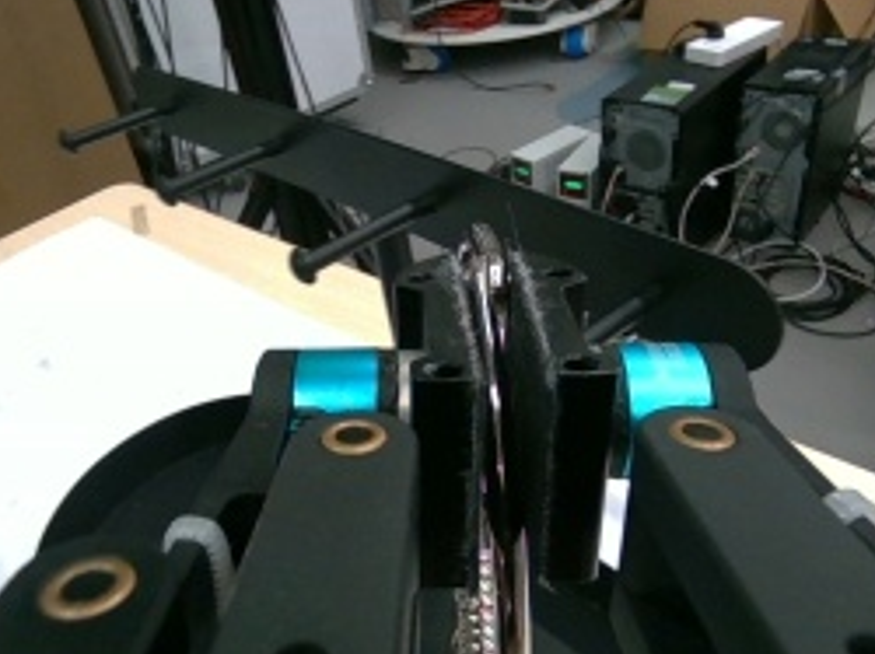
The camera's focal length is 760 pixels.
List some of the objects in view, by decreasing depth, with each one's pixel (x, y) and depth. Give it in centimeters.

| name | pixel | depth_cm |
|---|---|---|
| red cable | [477, 15] | 266.4 |
| white power strip | [747, 36] | 153.8 |

